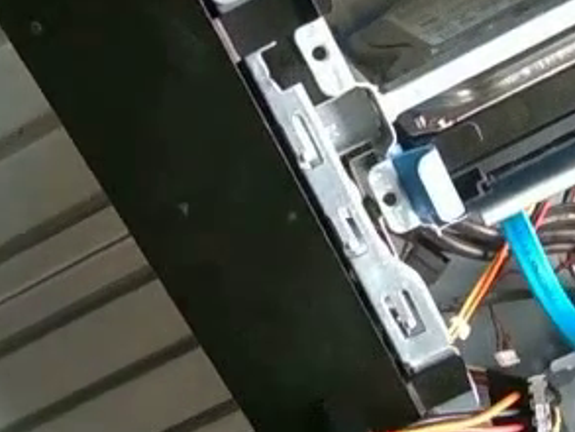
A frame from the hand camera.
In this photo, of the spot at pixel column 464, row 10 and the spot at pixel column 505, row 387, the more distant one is the spot at pixel column 464, row 10.
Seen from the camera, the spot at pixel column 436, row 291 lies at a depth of 34.8 cm.
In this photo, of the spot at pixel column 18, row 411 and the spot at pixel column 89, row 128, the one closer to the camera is the spot at pixel column 89, row 128.
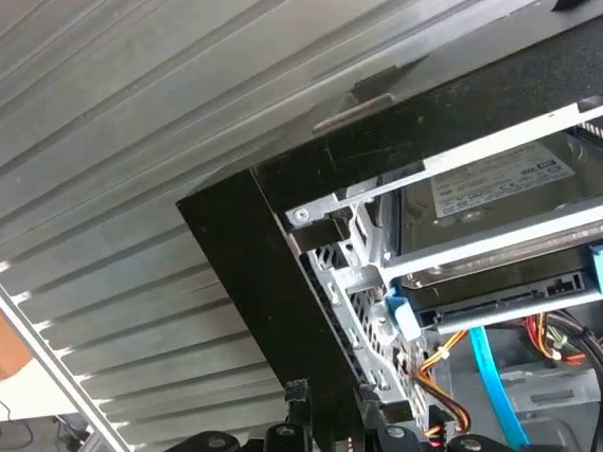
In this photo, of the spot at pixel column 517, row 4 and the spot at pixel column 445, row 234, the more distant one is the spot at pixel column 517, row 4.
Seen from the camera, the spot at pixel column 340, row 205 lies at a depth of 15.0 cm.
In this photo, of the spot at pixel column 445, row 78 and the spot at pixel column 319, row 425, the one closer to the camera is the spot at pixel column 445, row 78.
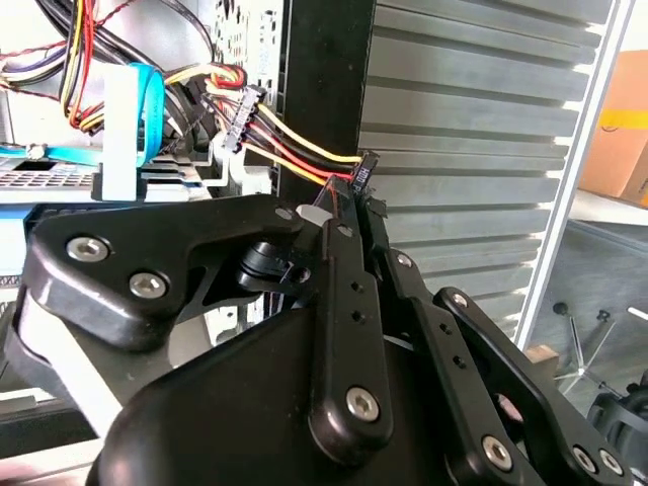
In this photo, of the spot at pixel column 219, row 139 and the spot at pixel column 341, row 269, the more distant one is the spot at pixel column 219, row 139.
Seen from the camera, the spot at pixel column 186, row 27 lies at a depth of 27.7 cm.
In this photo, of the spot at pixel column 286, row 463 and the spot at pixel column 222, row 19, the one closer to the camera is the spot at pixel column 286, row 463.
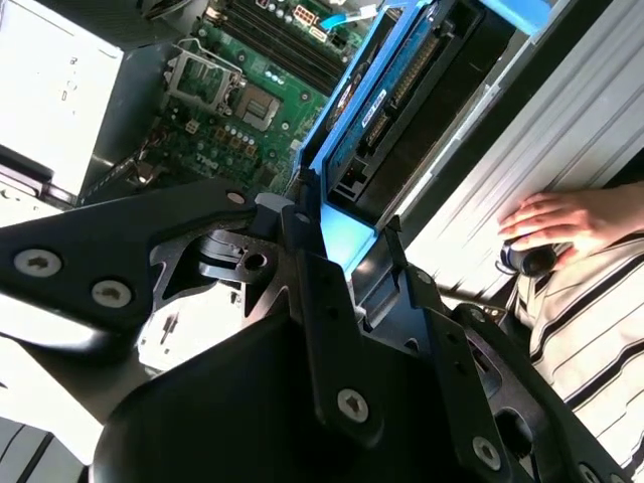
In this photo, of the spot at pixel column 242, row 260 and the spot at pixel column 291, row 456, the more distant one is the spot at pixel column 242, row 260.
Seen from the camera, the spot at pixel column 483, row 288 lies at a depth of 57.7 cm.
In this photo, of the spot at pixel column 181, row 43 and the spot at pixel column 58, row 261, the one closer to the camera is the spot at pixel column 58, row 261.
